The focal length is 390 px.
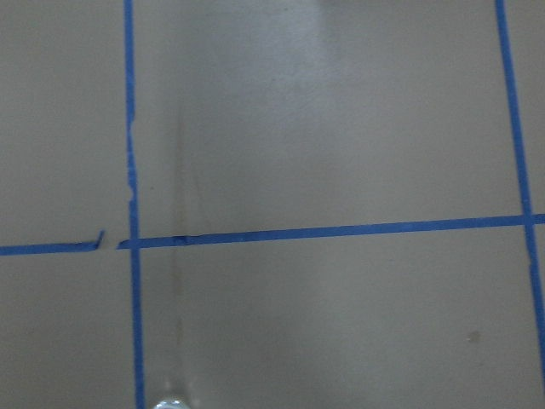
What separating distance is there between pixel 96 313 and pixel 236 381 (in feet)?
0.524

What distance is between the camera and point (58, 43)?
1.433ft

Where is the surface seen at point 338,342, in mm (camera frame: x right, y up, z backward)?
(65, -140, -394)

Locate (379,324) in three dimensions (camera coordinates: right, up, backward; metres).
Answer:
(0.106, -0.121, -0.393)

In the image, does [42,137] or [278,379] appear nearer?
[278,379]

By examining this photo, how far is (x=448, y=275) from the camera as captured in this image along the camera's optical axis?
1.292 ft

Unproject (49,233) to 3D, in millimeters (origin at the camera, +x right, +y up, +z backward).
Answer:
(-238, -32, -418)

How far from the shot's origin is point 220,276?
405 mm

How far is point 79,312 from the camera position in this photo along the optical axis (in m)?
0.409

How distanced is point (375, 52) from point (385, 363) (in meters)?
0.320

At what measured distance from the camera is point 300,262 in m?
0.402

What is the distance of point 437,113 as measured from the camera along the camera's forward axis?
16.08 inches

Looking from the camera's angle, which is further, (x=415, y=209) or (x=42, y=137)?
(x=42, y=137)

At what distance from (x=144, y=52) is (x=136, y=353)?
32.0 centimetres

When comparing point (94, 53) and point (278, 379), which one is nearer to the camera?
point (278, 379)

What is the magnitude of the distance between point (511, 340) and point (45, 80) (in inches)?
21.95

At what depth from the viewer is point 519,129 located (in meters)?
0.403

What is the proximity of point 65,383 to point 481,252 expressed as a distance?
0.444 m

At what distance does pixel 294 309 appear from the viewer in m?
0.399

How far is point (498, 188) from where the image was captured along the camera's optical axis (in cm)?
39.9

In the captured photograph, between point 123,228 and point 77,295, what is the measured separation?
0.276 feet
